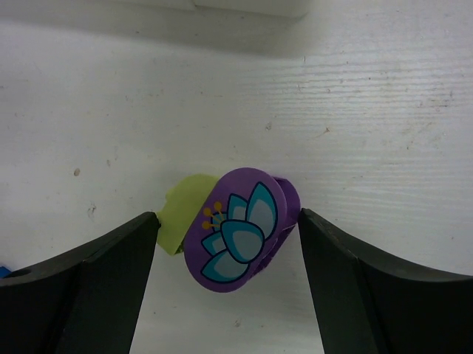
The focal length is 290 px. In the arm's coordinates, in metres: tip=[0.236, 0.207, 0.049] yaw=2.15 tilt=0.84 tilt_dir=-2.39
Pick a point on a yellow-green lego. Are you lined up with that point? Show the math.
Yellow-green lego: at (183, 212)
Spot straight below the gripper: (227, 216)
Error right in the image ≈ -0.022 m
Error up in the image ≈ 0.003 m
Image right, in the arm's axes = (cos(yaw), sin(yaw)) = (cos(2.15), sin(2.15)) = (-0.547, 0.837)
Image up, in the arm's axes = (-sin(yaw), cos(yaw)) = (-0.837, -0.547)
Move = error right × image right + error up × image up = -0.022 × (-0.547, 0.837) + 0.003 × (-0.837, -0.547) = (0.010, -0.020) m
Goal = tip + move = (0.236, 0.207) + (0.010, -0.020) = (0.246, 0.187) m
Length of the move = √(0.010² + (-0.020)²) = 0.022 m
Lined up (within 0.02 m)? 0.022 ≥ 0.02, so no
